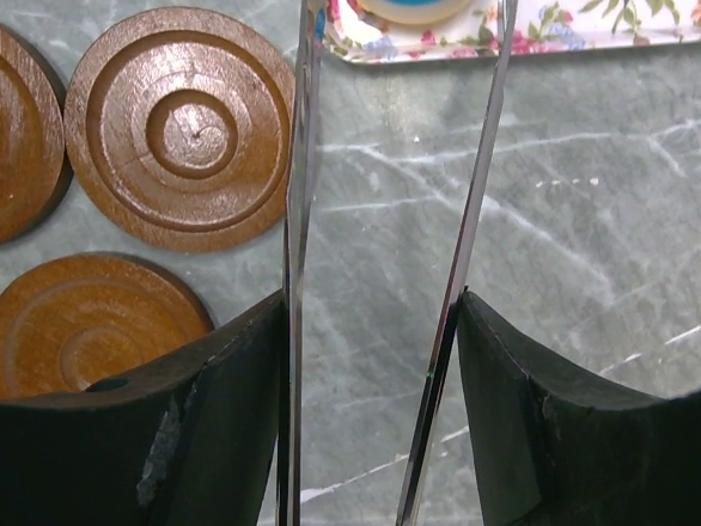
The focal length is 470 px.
Input: Camera view: the floral tray @ [586, 0] left or right of the gripper?
Output: right
Input: How far forward, along the gripper's axis, is the floral tray @ [586, 0] from the tips of the jaws? Measure in m. Leave out the unit.
Output: 0.151
